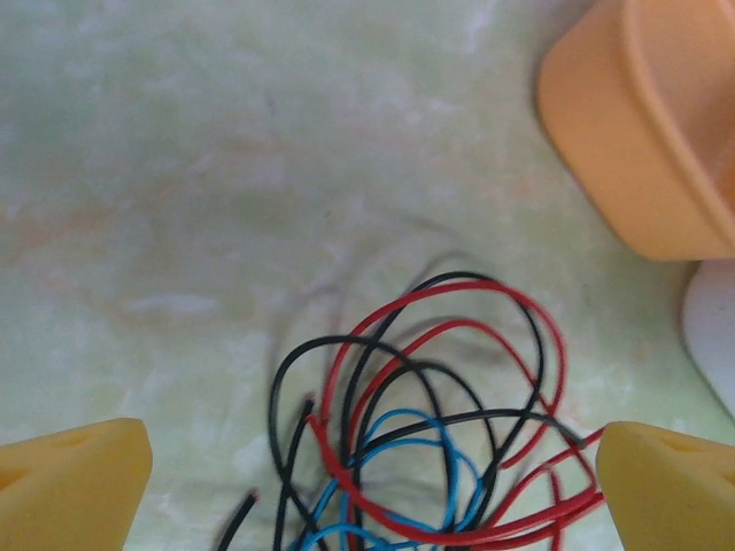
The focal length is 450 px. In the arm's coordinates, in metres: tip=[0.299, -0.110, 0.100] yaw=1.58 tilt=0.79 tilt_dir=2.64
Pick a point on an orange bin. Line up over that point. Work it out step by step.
Orange bin: pixel (636, 85)
Spot straight below the gripper: (276, 386)
Gap right in the image ≈ 0.127 m
Gap up in the image ≈ 0.121 m
Image right, in the arm's axes = (cos(yaw), sin(yaw)) = (cos(1.58), sin(1.58)) = (-0.009, 1.000)
Image up, in the arm's axes = (-sin(yaw), cos(yaw)) = (-1.000, -0.009)
Move = gap right * image right + gap up * image up = 0.127 * (-0.009, 1.000) + 0.121 * (-1.000, -0.009) = (-0.122, 0.126) m
New position = tip + move = (0.299, -0.110) + (-0.122, 0.126) = (0.177, 0.016) m
Distance to move = sqrt((-0.122)^2 + 0.126^2) = 0.175 m
Lined up before moving (within 0.02 m)? 0.175 >= 0.02, so no
